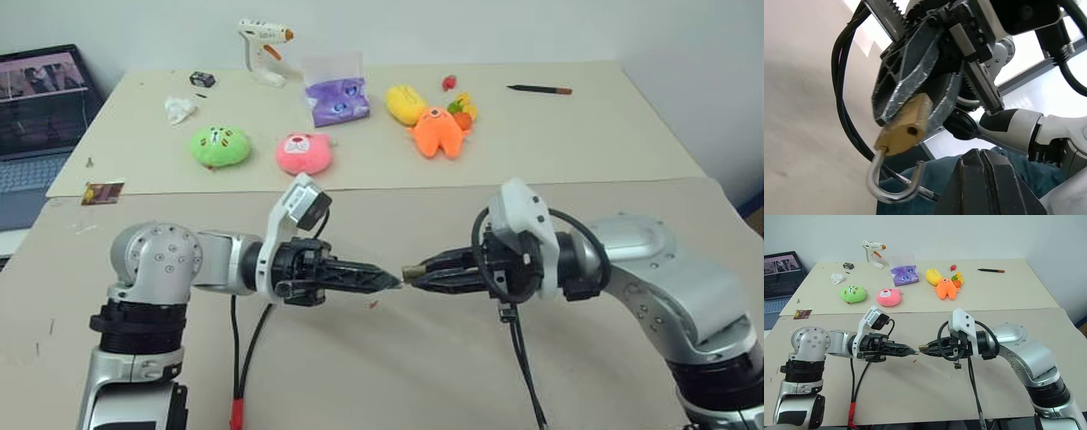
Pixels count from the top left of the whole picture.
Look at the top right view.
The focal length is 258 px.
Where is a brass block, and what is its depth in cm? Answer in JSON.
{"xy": [905, 125], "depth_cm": 9.8}
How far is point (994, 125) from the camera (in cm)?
37.2
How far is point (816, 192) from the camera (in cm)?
23.3
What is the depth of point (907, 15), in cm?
16.0
